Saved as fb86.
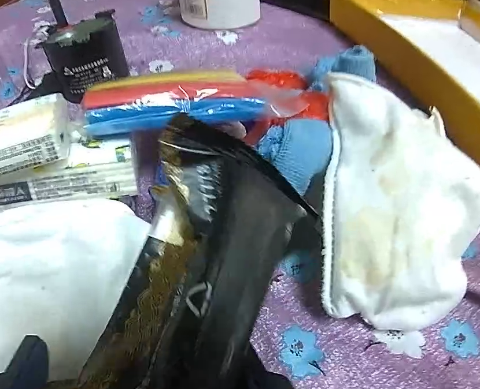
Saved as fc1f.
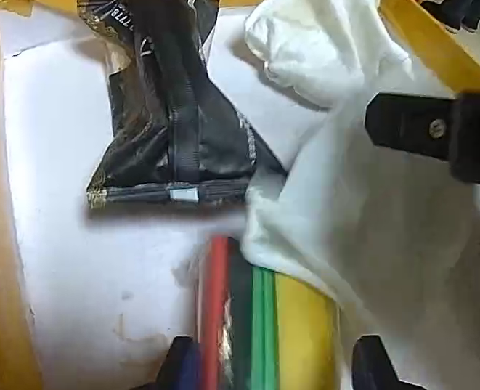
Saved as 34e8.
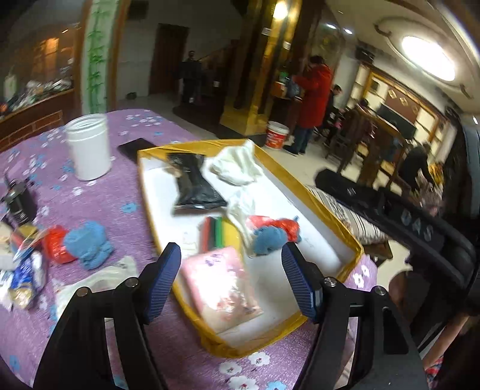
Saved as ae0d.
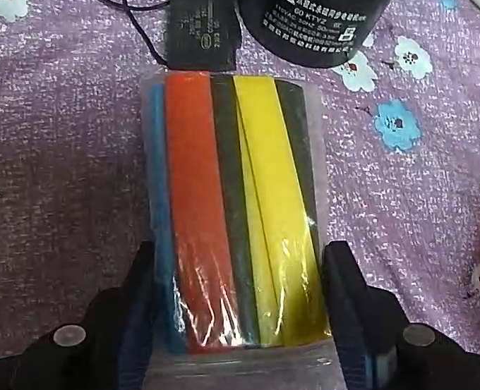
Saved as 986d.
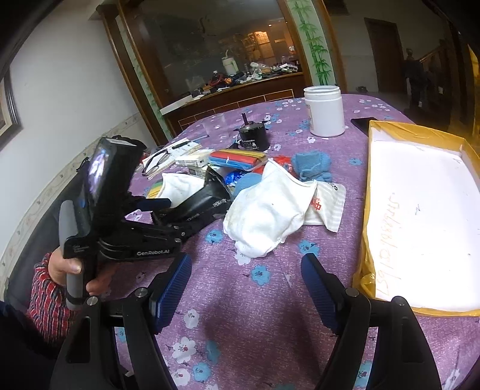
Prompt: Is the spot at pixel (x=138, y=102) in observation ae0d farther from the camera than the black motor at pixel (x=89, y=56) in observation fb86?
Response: nope

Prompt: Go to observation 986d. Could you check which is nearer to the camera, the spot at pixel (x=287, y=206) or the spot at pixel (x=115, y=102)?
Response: the spot at pixel (x=287, y=206)

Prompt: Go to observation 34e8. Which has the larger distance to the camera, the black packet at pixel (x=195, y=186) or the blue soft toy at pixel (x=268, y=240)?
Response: the black packet

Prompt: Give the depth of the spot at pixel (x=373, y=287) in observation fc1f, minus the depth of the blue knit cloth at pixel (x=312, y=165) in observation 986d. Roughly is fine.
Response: -8 centimeters

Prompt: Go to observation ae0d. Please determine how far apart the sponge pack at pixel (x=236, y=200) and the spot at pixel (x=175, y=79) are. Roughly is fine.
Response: 4 centimeters

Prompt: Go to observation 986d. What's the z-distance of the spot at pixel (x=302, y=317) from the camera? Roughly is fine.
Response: 13 centimeters

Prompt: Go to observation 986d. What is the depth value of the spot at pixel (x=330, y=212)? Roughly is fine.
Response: 18 centimeters

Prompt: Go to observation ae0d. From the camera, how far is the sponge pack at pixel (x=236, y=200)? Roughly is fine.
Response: 11 centimeters

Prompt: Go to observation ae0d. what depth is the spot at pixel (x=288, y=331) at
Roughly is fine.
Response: 11 centimeters

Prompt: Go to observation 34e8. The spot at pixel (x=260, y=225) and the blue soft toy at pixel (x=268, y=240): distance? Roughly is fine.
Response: 3 centimeters

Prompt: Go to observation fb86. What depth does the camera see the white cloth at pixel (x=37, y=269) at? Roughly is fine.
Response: 11 centimeters

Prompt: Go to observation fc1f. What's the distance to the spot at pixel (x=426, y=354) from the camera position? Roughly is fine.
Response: 15 centimeters

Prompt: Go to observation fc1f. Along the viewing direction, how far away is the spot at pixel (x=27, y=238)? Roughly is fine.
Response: 15 centimeters

